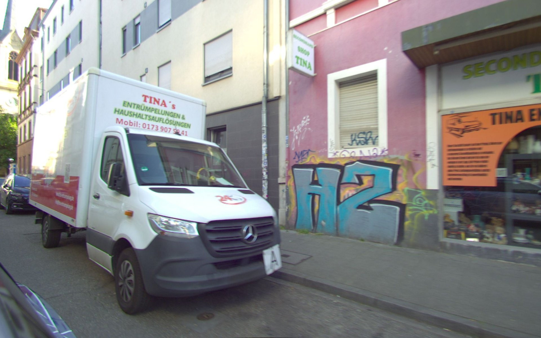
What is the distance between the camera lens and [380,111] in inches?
226

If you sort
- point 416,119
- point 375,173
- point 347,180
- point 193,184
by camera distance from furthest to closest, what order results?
point 347,180
point 375,173
point 416,119
point 193,184

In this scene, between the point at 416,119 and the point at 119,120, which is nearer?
the point at 119,120

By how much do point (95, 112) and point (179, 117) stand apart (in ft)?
4.64

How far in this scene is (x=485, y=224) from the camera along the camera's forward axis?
4760 mm

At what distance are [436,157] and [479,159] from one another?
60cm

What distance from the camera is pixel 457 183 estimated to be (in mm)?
4701

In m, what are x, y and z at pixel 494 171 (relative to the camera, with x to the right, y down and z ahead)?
(3.53, 0.05, 4.36)

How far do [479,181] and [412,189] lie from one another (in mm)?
998

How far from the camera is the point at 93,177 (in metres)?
4.22

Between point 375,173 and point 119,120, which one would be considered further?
point 375,173

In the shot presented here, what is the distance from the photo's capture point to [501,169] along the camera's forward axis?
4328 millimetres

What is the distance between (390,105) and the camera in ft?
17.6

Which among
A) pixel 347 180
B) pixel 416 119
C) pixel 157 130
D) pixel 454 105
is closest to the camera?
pixel 157 130

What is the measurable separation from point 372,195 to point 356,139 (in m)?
1.25

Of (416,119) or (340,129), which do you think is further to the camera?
(340,129)

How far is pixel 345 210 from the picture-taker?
5954 mm

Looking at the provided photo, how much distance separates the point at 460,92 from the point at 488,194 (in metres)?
2.79

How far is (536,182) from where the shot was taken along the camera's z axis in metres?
4.16

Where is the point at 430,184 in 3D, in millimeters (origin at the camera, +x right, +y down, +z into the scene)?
(2859, 280, 4908)

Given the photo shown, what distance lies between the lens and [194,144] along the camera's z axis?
4.28m

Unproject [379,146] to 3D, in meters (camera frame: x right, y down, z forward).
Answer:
(2.31, -0.43, 5.71)

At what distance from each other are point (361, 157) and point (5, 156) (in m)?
54.5
